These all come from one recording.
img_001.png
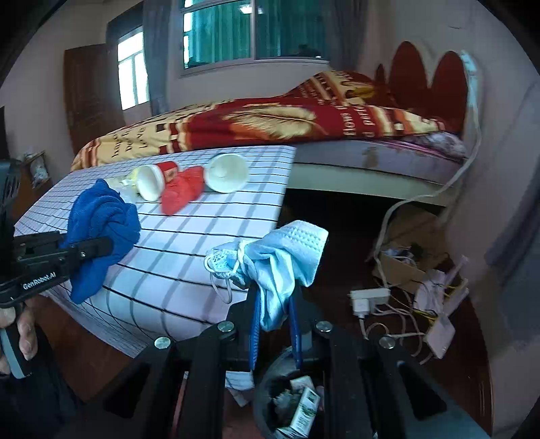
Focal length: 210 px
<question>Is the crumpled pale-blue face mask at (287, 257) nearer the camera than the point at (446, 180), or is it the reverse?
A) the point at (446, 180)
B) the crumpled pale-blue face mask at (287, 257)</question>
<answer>B)</answer>
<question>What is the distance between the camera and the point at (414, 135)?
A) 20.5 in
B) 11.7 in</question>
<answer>A)</answer>
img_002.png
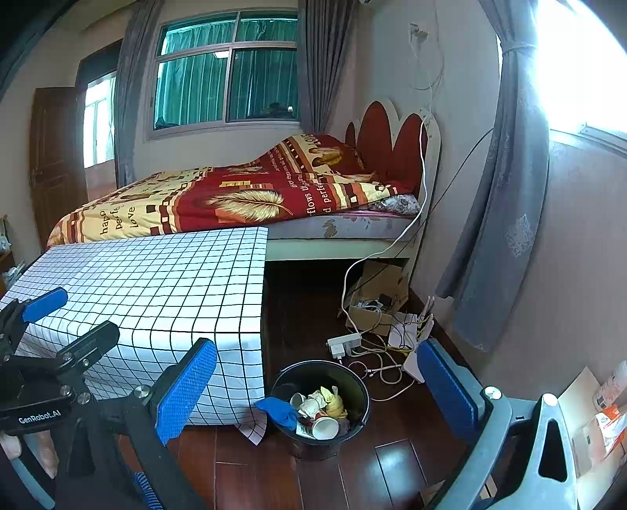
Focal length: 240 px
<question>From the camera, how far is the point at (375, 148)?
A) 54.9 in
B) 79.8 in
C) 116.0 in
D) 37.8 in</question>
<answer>A)</answer>
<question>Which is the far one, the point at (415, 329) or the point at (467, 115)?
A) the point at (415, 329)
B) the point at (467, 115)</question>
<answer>A)</answer>
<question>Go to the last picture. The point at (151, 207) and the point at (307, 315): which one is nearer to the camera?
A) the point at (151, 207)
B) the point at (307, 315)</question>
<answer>A)</answer>
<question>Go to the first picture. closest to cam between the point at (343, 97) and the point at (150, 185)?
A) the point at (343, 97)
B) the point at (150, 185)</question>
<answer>B)</answer>
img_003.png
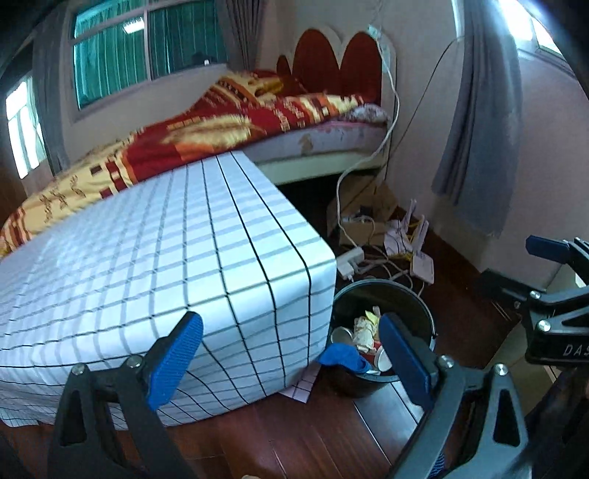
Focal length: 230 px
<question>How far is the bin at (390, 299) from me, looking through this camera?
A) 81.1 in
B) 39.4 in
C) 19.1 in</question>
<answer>C)</answer>
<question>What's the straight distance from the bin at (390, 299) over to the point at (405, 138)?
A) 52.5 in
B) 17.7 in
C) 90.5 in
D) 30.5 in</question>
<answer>D)</answer>
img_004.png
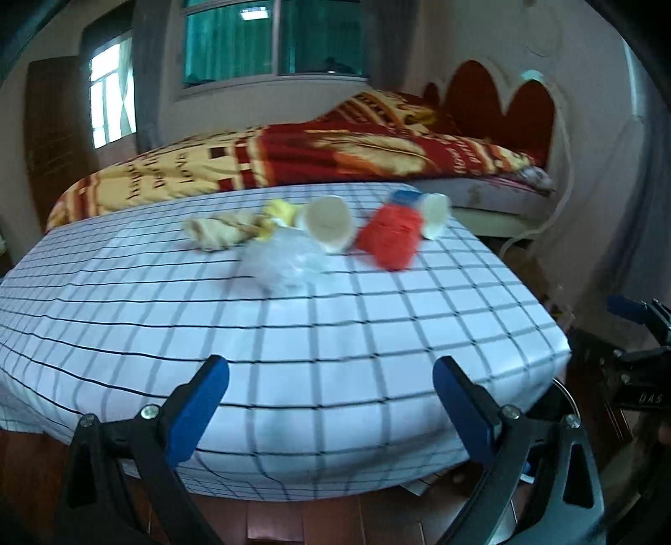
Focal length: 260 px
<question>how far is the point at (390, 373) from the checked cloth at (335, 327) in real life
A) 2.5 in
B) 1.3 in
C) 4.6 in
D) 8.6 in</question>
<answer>A)</answer>
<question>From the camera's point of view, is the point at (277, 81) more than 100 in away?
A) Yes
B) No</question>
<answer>B)</answer>
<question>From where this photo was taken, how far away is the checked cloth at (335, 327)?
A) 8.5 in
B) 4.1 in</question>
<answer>A)</answer>
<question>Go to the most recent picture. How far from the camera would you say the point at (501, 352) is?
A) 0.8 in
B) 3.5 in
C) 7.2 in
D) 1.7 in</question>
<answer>C)</answer>
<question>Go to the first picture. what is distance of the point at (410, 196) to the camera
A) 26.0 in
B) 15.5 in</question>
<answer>A)</answer>
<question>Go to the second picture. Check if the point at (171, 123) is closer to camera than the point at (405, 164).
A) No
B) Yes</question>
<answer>A)</answer>
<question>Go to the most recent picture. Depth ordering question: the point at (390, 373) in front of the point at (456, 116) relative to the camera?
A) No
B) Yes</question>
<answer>B)</answer>
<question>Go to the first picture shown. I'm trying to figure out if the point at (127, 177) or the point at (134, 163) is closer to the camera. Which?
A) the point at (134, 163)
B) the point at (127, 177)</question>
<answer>B)</answer>
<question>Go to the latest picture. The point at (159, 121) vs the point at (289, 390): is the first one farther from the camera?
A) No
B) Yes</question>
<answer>B)</answer>
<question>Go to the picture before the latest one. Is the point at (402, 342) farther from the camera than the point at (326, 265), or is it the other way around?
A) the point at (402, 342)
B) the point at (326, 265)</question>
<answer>B)</answer>
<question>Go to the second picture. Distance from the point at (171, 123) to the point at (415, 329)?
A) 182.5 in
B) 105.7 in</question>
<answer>B)</answer>
